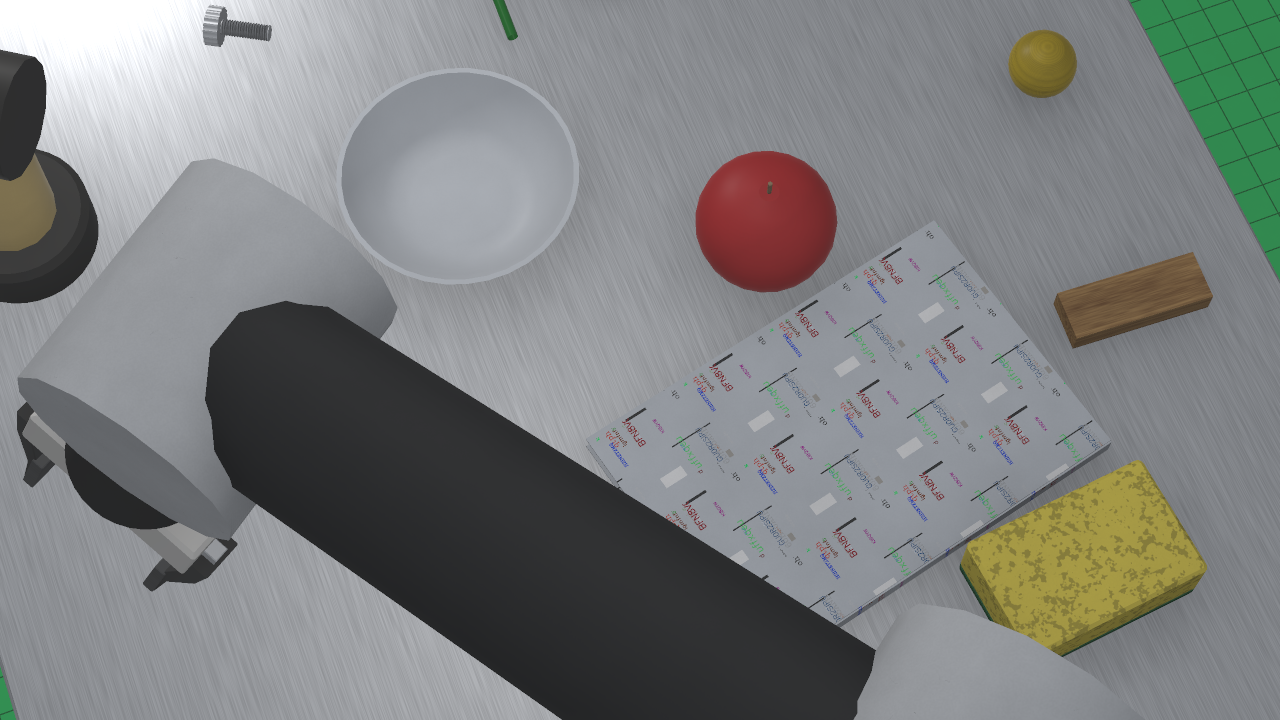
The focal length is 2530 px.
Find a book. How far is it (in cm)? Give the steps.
Location: (858, 432)
Opposite edges: (769, 323), (930, 567)
Size in the image = sqrt((930 - 769)^2 + (567 - 323)^2) = 292 px
True size: about 16.6 cm
Depth = focal length * true size / size in the image = 2530 * 16.6 / 292 = 143.8 cm
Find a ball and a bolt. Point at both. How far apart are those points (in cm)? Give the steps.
Ball: pixel (1042, 63), depth: about 146.1 cm
Bolt: pixel (224, 27), depth: about 149.4 cm
Offset across the image: about 47.9 cm
Depth offset = 149.4 - 146.1 = 3.3 cm
Distance = sqrt(offset across the image^2 + depth offset^2) = sqrt(47.9^2 + 3.3^2) = 48.0 cm
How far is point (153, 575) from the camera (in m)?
1.241
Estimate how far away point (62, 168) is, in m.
1.435
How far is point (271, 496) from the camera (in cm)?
96.9
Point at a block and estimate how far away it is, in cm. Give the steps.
Location: (1132, 300)
Opposite edges: (1061, 322), (1204, 278)
Size in the image = sqrt((1204 - 1061)^2 + (322 - 278)^2) = 150 px
True size: about 8.7 cm
Depth = focal length * true size / size in the image = 2530 * 8.7 / 150 = 146.7 cm
